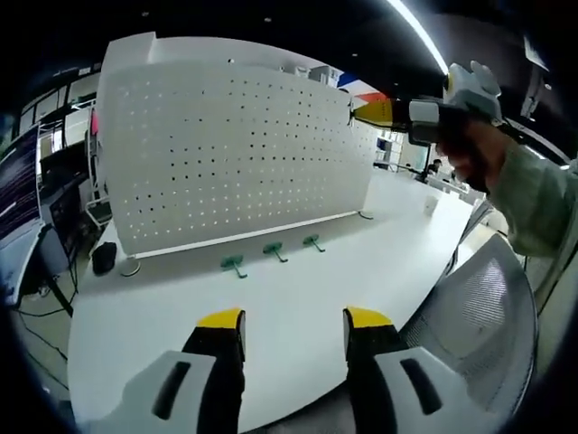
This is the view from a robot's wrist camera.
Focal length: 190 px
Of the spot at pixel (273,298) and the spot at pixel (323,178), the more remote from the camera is the spot at pixel (323,178).
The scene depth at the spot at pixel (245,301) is 26.9 cm.
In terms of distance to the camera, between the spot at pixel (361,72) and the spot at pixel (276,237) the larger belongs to the spot at pixel (361,72).
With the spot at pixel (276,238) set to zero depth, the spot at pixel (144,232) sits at -15.1 cm.
